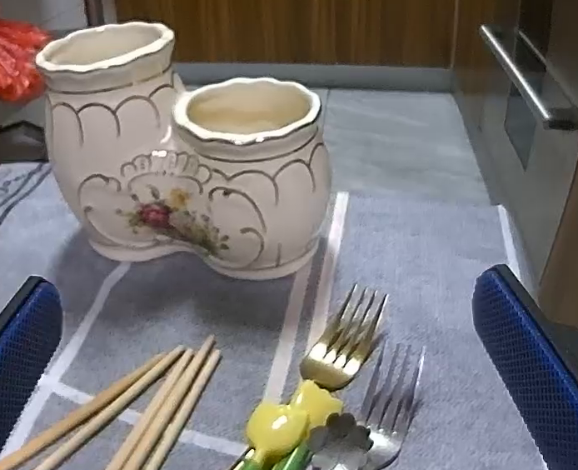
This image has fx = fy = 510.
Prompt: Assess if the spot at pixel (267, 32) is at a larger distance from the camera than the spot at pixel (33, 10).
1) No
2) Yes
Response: 2

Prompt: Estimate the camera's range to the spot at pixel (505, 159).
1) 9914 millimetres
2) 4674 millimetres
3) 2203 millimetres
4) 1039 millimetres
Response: 4

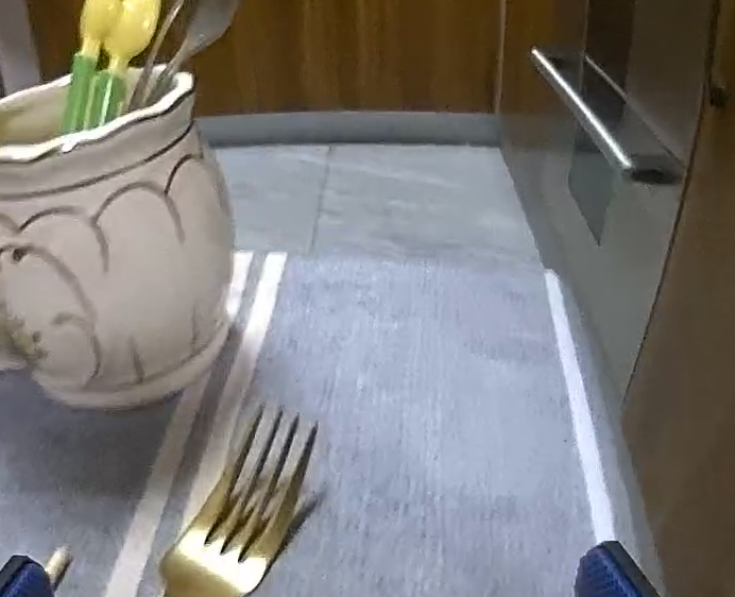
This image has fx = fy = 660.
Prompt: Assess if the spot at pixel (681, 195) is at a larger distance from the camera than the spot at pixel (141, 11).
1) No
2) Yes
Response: 2

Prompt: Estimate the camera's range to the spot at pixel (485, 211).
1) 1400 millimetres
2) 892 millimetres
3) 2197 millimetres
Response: 1

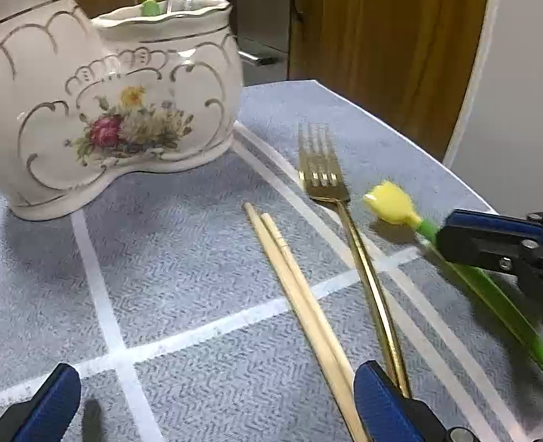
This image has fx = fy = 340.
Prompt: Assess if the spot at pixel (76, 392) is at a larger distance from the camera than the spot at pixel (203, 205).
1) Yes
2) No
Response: 2

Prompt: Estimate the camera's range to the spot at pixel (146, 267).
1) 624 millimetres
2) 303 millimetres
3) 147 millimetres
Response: 3

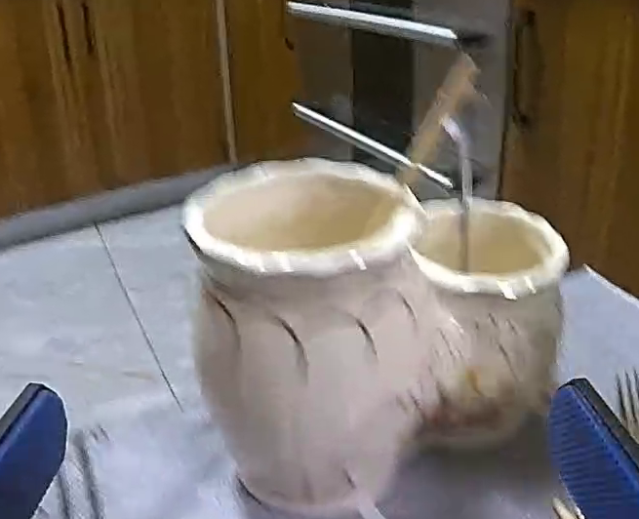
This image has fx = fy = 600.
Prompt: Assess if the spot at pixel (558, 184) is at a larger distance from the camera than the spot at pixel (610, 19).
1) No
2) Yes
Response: 2

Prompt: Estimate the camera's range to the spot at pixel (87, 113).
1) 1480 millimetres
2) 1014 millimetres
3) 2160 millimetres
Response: 1

